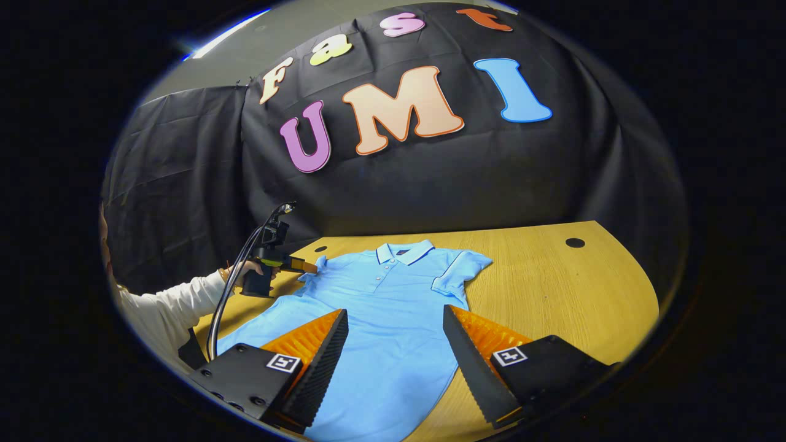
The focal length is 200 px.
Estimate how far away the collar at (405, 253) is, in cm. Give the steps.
Physical size ≈ 14.8 cm
Opposite edges: (376, 256), (428, 251)
Size in the image = √((428 - 376)² + (256 - 251)²) = 52 px
Depth = focal length × physical size / size in the image = 200 × 14.8 / 52 = 56.9 cm
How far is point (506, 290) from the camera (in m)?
0.291
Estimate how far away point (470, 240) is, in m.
0.547
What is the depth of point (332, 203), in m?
0.754
